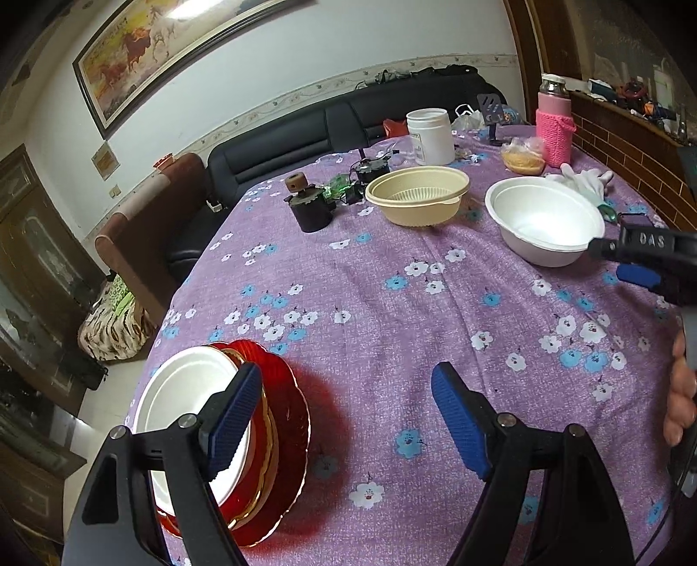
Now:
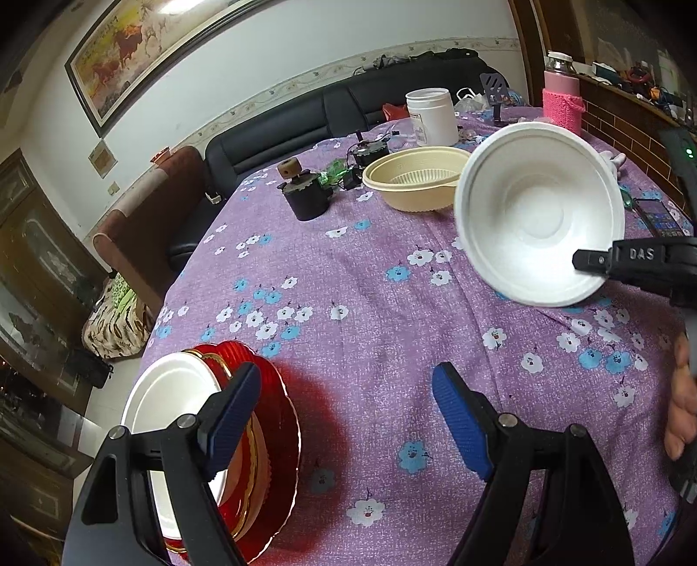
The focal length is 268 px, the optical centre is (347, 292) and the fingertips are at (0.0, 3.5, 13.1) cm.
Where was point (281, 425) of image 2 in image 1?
[288, 417]
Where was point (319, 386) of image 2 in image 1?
[324, 382]
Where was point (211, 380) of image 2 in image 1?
[232, 370]
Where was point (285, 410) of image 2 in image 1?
[292, 403]
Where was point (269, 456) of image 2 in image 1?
[279, 444]
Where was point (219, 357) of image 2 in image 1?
[237, 352]
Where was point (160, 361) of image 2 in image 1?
[178, 355]
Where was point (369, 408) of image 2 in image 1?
[369, 401]
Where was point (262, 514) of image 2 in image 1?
[270, 499]
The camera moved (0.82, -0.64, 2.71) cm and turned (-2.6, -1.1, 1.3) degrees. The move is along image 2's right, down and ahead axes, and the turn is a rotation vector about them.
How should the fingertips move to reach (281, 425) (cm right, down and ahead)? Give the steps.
Same point in image 1: (288, 417)
Lens distortion: too large to triangulate
Depth ≈ 14.8 cm
Right of the camera ≈ -4.1 cm
Down from the camera ≈ 8.2 cm
From the fingertips = (right, down, depth) − fingertips = (-4.1, 8.2, 14.8) − (0.0, 3.5, 13.1) = (-4.1, 4.7, 1.7) cm
Between the fingers? no
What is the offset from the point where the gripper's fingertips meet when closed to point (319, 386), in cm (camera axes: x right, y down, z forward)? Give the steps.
Same point in image 1: (324, 382)
Lens distortion: small
Corrected for the turn = (324, 382) rotated by (2.6, 1.1, -1.3) degrees = (331, 369)
Disparity in y = 369 − 386 = -17 px
Pixels from centre = 369 − 292 = 77 px
Depth = (focal length × move down − pixels from centre × move ahead) / disparity = (268 × (-0.64) − 77 × 2.71) / (-17) = (-171.52 − 208.67) / (-17) = -380.19 / (-17) = 22.4 cm
Right of the camera ≈ -2.4 cm
Down from the camera ≈ 8.2 cm
From the fingertips = (right, down, depth) − fingertips = (-2.4, 8.2, 22.4) − (0.0, 3.5, 13.1) = (-2.4, 4.7, 9.3) cm
Between the fingers? no
